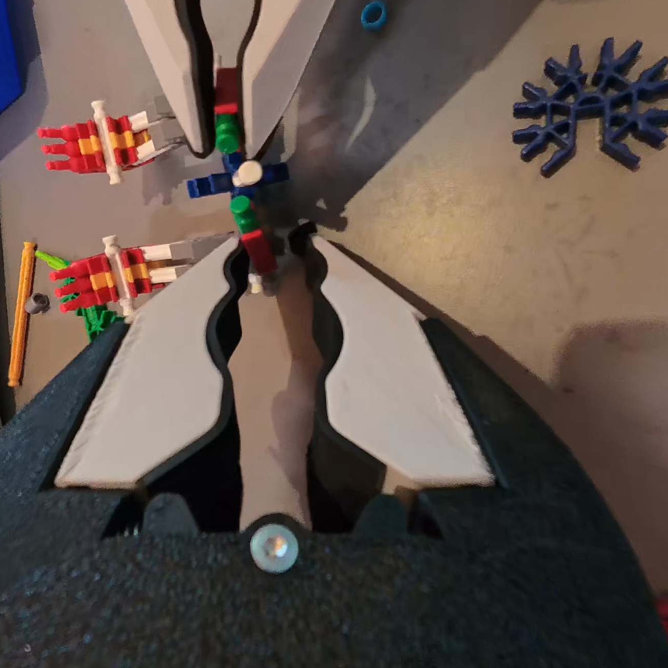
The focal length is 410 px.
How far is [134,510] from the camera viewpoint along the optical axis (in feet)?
0.203

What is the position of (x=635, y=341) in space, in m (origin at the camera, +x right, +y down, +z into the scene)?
(0.081, 0.000, 0.127)

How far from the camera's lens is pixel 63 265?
0.669 feet

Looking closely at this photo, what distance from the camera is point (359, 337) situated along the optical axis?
3.63 inches

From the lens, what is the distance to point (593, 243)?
0.127 m

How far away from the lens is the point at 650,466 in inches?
5.09

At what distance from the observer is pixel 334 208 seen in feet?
0.502

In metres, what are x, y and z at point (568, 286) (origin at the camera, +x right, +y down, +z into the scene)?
(0.067, -0.016, 0.130)

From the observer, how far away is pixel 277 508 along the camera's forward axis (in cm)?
17.4

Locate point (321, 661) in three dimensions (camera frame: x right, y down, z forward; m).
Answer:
(-0.002, 0.033, 0.047)

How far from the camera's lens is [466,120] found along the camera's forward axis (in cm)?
13.4

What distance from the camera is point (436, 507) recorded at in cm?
6.5

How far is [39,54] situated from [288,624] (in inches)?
12.03
